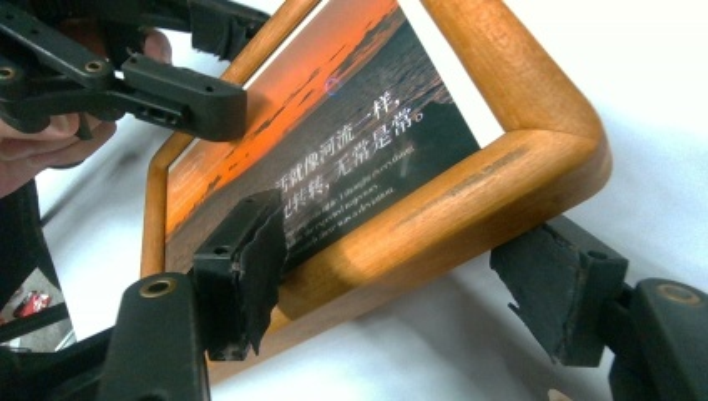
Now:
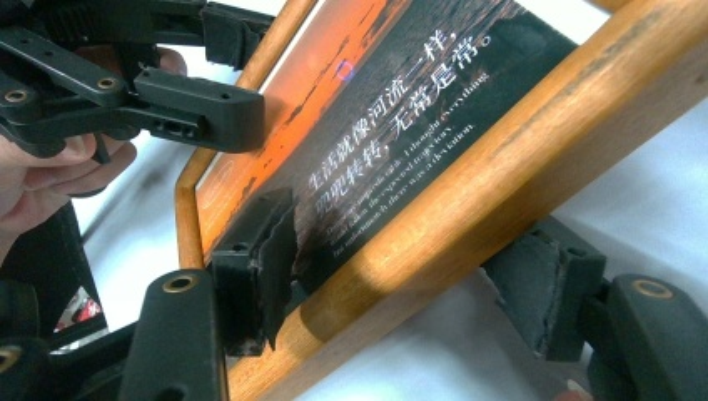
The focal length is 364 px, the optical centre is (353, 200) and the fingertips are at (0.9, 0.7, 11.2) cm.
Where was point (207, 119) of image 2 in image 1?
[191, 109]
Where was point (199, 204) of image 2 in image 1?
[170, 186]
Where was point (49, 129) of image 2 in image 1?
[35, 107]
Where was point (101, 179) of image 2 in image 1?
[80, 152]
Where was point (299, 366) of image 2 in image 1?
[269, 339]
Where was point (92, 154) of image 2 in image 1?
[75, 131]
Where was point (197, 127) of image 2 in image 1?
[181, 116]
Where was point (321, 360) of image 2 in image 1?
[290, 333]
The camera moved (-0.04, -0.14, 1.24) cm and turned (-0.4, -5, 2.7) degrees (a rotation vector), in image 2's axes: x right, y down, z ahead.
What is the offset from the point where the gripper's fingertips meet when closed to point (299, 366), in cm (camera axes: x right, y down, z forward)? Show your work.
Match in image 1: (269, 339)
Lens distortion: small
With the camera's turn undone = (269, 339) rotated by (0.4, 5, -2.7) degrees = (308, 337)
Shift in y = 337 - 366 = -29 px
Pixels from centre = 337 - 200 = 137 px
Depth = (focal length · move down - pixels from centre · move ahead) / shift = (364 · (-0.14) - 137 · 1.24) / (-29) = (-50.96 - 169.88) / (-29) = -220.84 / (-29) = 7.6 cm
Right of the camera = (x - centre x) · depth / focal length = (299 - 353) · 7.6 / 364 = -1.1 cm
Down from the camera = (y - centre y) · depth / focal length = (366 - 200) · 7.6 / 364 = 3.5 cm
From the fingertips = (right, down, depth) - fingertips = (-1.1, 3.5, 7.6) - (0.9, 0.7, 11.2) = (-2.0, 2.8, -3.6) cm
Is that point where the fingertips would close? maybe
